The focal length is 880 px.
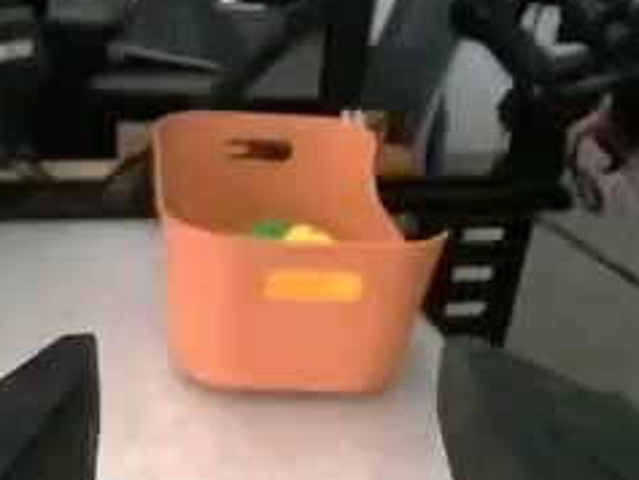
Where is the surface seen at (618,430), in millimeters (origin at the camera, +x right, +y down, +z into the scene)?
(27, 17, 86)

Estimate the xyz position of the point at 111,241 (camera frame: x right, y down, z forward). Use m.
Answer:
(-0.199, 0.001, 0.815)

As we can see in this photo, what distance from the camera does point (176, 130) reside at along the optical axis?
2.299ft

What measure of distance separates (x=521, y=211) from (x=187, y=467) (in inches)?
19.24

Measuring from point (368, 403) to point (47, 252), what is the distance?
33.8 cm

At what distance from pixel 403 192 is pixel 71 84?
0.430 metres

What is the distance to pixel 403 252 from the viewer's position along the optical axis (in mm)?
545

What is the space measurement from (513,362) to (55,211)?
2.562 feet

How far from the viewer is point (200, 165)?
2.353ft

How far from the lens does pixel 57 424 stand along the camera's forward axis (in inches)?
3.25

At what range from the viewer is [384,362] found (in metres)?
0.581

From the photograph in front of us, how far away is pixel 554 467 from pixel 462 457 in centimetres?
2.5

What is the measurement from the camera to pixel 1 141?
2.491ft

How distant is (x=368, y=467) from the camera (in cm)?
55.1

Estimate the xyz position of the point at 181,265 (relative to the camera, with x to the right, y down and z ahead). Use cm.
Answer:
(-9.0, 1.7, 56.0)

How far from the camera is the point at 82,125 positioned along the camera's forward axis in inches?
39.91

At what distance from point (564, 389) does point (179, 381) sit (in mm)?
537

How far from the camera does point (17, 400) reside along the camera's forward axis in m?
0.084
